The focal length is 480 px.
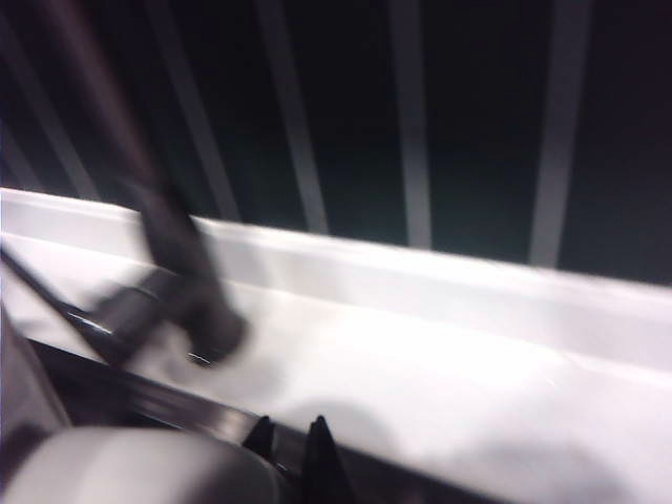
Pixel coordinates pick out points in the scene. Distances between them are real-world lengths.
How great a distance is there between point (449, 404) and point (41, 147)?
1.304 feet

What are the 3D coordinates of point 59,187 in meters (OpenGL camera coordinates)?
(-0.263, 0.059, -0.446)

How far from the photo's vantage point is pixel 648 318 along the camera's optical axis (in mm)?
278

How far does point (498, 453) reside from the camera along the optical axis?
0.273 meters

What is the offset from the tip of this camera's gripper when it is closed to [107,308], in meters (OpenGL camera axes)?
(-0.122, 0.005, -0.172)

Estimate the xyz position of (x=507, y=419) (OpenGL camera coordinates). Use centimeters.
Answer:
(9.9, -10.1, -28.8)

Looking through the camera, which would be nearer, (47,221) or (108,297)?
(108,297)

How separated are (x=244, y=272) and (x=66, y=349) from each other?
14.7 cm

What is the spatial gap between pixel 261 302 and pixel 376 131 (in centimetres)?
18.1

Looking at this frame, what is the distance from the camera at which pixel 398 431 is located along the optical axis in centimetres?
29.1

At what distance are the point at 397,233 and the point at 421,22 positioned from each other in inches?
5.37

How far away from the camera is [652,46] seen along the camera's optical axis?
0.209 meters

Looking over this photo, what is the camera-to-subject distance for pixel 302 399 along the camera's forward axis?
317mm

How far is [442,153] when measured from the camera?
279 mm

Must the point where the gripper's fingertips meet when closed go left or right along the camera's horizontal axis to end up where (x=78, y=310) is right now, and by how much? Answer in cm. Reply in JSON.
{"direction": "left", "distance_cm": 13.7}

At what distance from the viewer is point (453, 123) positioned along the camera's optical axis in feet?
0.870

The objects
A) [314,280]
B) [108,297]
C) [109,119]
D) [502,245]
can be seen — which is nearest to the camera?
[109,119]

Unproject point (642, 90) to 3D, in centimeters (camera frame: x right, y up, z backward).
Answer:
(13.9, 7.4, -22.1)

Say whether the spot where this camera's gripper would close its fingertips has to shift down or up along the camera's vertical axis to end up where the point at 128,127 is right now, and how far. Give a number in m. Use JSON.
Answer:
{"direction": "up", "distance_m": 0.102}

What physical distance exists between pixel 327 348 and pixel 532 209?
170mm

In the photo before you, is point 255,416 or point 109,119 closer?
point 109,119

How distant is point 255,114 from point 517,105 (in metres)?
0.160

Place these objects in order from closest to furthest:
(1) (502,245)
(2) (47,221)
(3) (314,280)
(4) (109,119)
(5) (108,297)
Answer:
(4) (109,119) < (5) (108,297) < (1) (502,245) < (3) (314,280) < (2) (47,221)

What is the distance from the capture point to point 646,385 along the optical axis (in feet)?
0.960

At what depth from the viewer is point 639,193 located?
25.0cm

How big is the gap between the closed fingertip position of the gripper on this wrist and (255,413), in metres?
0.230

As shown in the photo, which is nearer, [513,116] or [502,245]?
[513,116]
